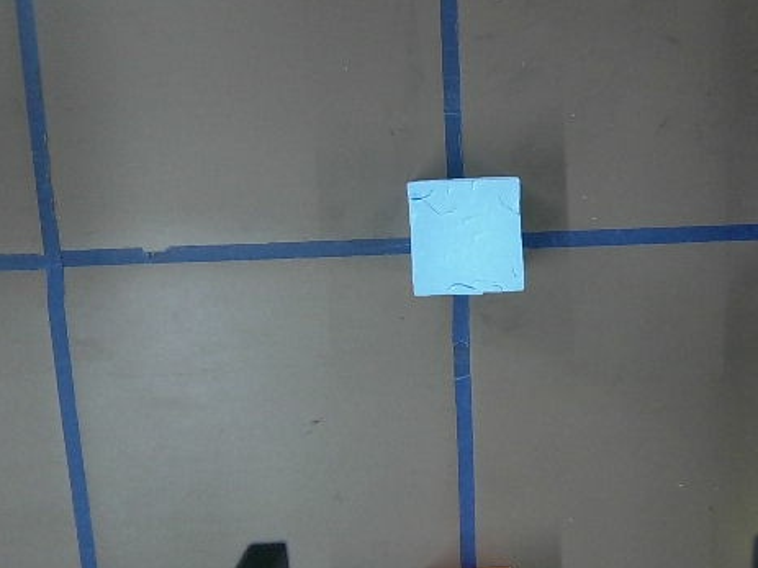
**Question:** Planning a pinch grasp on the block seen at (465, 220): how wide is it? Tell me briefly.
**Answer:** Approximately 58 millimeters.

